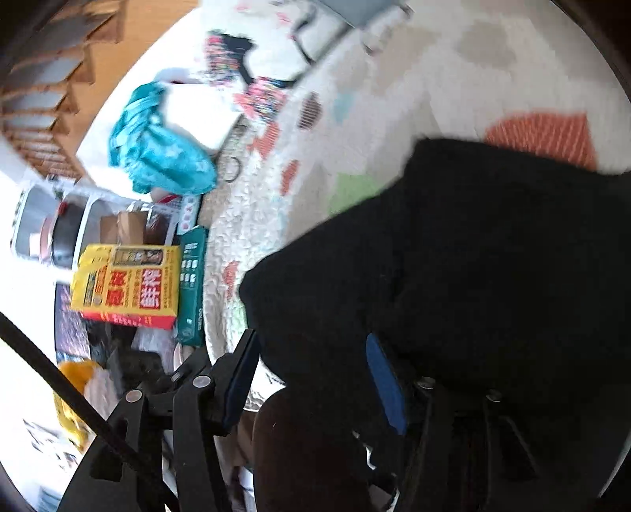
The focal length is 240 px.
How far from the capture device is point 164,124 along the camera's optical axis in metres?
0.545

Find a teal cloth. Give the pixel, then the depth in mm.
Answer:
(157,146), 557 mm

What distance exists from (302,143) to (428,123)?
0.245 metres

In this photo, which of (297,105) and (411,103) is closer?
(411,103)

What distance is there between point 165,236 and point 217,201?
0.495m

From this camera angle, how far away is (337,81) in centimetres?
27.4

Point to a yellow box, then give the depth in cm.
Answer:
(126, 284), 59.0 cm

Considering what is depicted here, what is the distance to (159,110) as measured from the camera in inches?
20.52

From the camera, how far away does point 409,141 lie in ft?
0.516

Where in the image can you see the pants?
(453, 276)

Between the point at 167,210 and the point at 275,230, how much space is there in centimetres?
81.9

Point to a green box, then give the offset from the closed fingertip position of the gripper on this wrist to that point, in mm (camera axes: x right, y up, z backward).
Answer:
(192, 288), offset (-328, -9, -480)

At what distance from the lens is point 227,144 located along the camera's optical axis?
2.189 feet

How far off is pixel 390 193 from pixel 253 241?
1.096 feet

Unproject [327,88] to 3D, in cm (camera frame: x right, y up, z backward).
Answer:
(2.4, 28.0, -29.4)

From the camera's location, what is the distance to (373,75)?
203 millimetres

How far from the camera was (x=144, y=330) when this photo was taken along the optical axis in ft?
2.352

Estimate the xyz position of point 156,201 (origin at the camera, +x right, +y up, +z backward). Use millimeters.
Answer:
(-558, 253, -716)

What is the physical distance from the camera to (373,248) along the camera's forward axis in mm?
159

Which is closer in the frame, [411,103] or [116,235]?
[411,103]

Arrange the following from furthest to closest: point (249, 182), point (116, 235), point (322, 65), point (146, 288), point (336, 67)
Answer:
point (116, 235)
point (146, 288)
point (249, 182)
point (322, 65)
point (336, 67)
